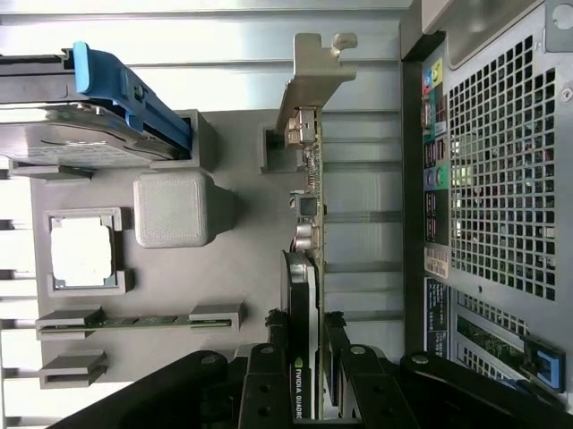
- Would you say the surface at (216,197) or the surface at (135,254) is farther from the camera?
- the surface at (135,254)
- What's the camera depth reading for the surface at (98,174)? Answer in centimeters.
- 27.1 cm
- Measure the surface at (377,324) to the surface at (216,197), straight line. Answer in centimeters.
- 18.5 cm
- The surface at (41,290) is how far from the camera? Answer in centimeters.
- 27.2 cm
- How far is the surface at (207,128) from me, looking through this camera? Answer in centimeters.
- 25.5 cm
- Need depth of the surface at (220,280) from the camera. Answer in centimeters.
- 27.8 cm
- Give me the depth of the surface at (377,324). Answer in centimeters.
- 28.6 cm
